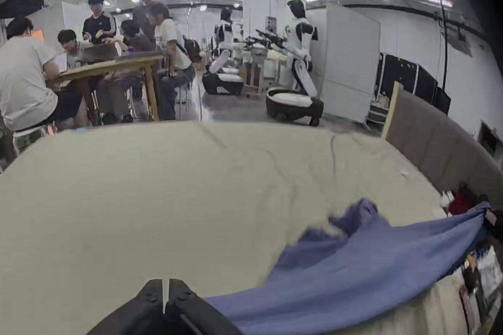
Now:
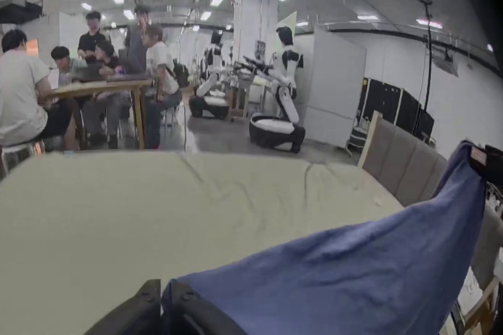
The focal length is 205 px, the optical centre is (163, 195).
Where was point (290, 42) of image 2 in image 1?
[302, 15]
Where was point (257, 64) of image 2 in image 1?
[271, 37]
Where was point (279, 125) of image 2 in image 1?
[297, 99]
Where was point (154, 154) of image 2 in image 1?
[170, 125]
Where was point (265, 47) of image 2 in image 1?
[277, 22]
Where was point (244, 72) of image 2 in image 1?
[257, 47]
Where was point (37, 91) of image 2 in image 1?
[45, 73]
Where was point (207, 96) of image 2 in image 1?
[220, 73]
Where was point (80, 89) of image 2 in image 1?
[89, 69]
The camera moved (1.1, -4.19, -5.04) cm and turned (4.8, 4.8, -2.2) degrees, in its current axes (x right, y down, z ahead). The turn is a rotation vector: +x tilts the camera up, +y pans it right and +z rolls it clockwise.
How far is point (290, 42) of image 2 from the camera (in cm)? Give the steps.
Same point in image 1: (302, 15)
Lens distortion: too large to triangulate
Estimated depth ≈ 164.9 cm
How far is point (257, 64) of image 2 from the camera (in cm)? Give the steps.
Same point in image 1: (271, 37)
Lens distortion: too large to triangulate
Estimated depth ≈ 175.7 cm
